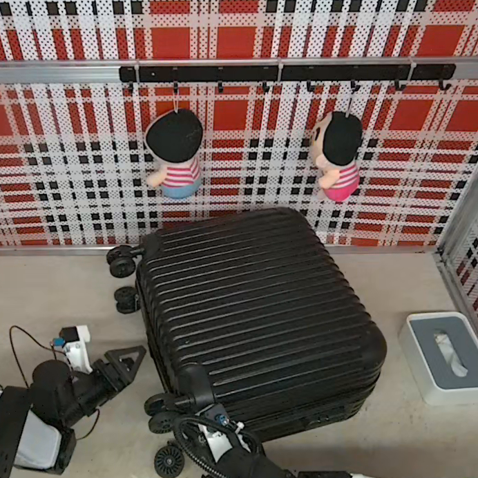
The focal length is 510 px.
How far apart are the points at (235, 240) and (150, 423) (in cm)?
38.2
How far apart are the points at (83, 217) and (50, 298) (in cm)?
22.2
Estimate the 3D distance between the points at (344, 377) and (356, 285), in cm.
20.0
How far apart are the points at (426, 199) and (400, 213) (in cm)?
6.3
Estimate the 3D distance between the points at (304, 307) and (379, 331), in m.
0.128
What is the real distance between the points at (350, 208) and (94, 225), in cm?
62.5
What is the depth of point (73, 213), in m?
1.218
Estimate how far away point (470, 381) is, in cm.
93.9
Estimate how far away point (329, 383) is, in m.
0.781
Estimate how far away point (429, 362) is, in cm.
96.4
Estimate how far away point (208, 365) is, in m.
0.778
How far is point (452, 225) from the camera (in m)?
1.216
